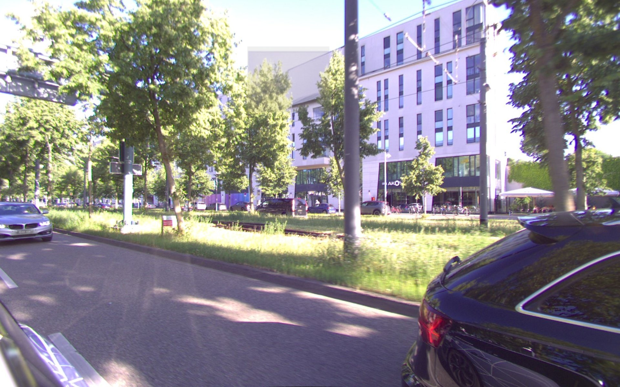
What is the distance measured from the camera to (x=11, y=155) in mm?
32324

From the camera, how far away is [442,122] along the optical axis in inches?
1587

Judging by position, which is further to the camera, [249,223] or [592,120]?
[249,223]

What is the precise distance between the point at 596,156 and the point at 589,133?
32.6 ft

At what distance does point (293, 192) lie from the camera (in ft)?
187

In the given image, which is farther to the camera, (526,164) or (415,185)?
(526,164)

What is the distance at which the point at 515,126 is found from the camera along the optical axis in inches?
535

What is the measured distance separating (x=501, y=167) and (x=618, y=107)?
36.2m

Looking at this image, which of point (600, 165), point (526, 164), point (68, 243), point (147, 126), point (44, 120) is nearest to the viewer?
point (147, 126)

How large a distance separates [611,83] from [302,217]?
20.0 meters

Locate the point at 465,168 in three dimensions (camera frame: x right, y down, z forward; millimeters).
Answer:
(30416, -4495, 61110)

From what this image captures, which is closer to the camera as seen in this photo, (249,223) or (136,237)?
(136,237)

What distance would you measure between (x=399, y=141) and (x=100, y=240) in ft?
129

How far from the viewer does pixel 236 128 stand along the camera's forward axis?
24.6 m

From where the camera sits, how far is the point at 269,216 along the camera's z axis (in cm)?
2501

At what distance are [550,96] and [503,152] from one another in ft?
157

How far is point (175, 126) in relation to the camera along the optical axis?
12.0 m

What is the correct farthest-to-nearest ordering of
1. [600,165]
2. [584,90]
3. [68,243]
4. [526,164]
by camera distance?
[526,164] → [600,165] → [68,243] → [584,90]

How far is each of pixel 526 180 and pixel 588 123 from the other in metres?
35.6

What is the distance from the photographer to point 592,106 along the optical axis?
44.8 ft

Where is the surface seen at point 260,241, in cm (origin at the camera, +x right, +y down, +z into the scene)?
(-147, 155, 1048)

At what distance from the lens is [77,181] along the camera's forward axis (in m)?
59.4

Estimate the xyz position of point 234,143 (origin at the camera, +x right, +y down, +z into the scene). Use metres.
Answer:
(-6.07, -4.12, 27.74)
